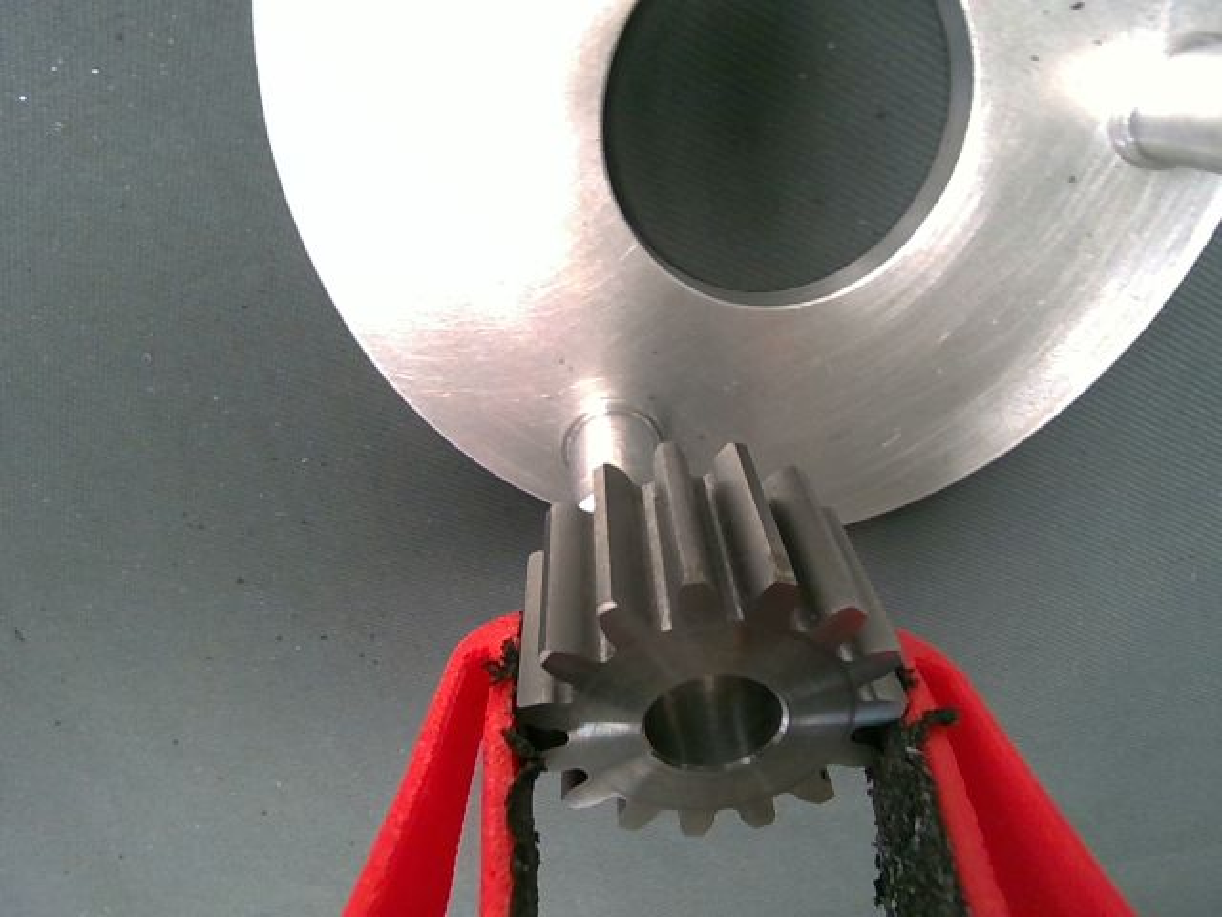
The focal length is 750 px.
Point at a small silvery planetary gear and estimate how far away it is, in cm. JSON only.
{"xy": [711, 648], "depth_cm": 7.4}
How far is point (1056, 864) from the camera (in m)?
0.063
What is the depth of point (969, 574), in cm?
15.2
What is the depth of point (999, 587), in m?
0.155
